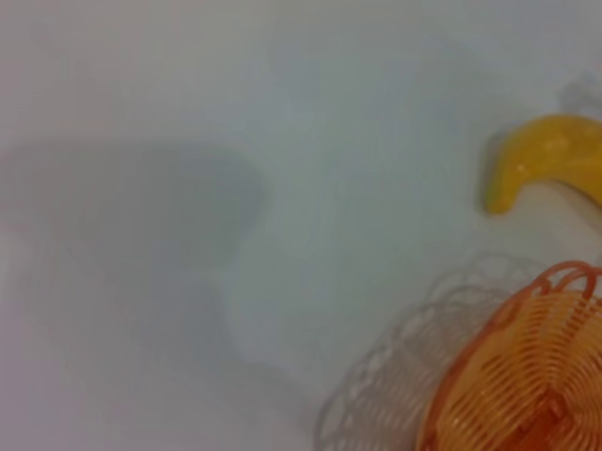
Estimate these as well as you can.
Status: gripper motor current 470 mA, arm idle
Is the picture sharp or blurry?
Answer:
It looks somewhat blurry, with soft edges and little fine detail.
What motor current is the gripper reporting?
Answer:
The gripper motor current is 470 mA.
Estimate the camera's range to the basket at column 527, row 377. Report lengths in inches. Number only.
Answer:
10.5
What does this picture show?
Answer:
It shows a yellow banana and an orange woven basket on a pale surface, both partly cut off at the right side.
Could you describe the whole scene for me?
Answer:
A pale, mostly empty surface fills the view, with soft grey shadows on the left. An orange woven basket sits in the lower right corner, casting a lacy shadow beside it. Above it, a yellow banana is partly cut off by the right edge.
